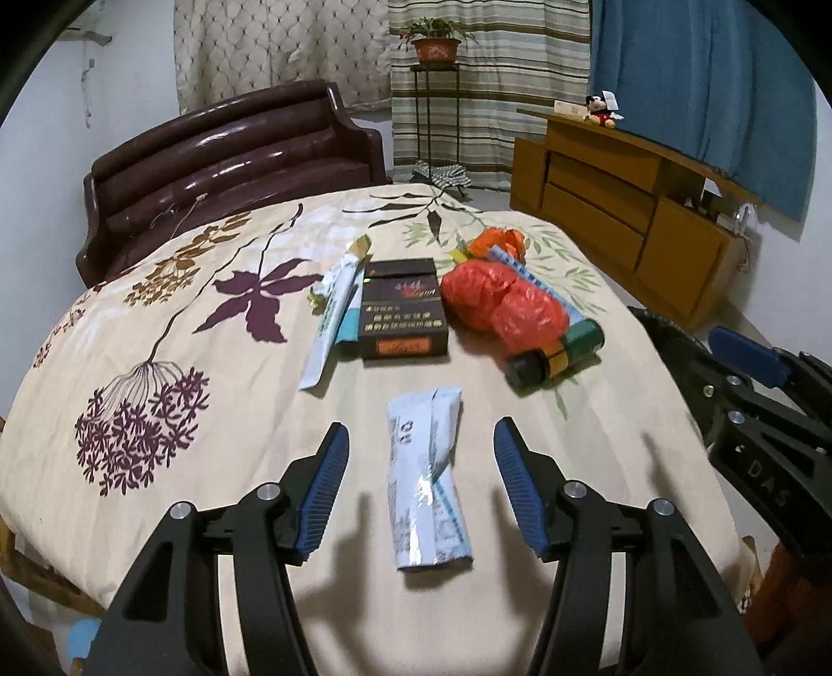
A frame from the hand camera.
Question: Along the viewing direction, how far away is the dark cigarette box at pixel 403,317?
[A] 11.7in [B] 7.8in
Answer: [B] 7.8in

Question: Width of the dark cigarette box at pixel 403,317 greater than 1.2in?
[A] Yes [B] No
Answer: [A] Yes

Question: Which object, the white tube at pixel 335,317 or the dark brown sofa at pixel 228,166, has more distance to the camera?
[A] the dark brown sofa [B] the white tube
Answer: [A] the dark brown sofa

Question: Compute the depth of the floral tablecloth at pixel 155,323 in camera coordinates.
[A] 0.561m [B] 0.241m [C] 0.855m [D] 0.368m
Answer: [B] 0.241m

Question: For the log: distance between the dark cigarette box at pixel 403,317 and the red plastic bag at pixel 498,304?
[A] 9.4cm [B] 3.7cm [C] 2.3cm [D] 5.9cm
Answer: [D] 5.9cm

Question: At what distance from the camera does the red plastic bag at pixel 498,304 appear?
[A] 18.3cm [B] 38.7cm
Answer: [A] 18.3cm

